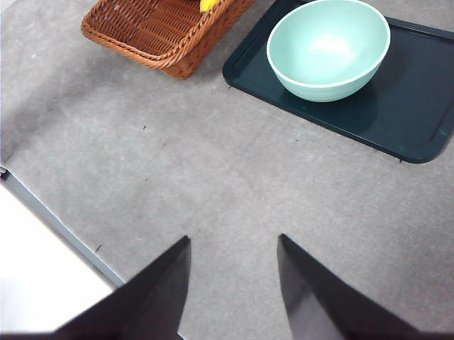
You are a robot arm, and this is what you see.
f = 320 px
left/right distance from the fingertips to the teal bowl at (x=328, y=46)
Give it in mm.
Should be 114 millimeters to the right.
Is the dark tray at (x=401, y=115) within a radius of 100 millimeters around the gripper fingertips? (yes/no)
no
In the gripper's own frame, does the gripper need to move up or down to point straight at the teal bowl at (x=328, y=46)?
It's up.
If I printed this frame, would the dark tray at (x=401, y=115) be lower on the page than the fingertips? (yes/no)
No.
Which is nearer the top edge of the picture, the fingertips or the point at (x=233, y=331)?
The fingertips are closer to the top edge than the point at (x=233, y=331).
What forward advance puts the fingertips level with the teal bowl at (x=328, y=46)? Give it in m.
0.304 meters more.
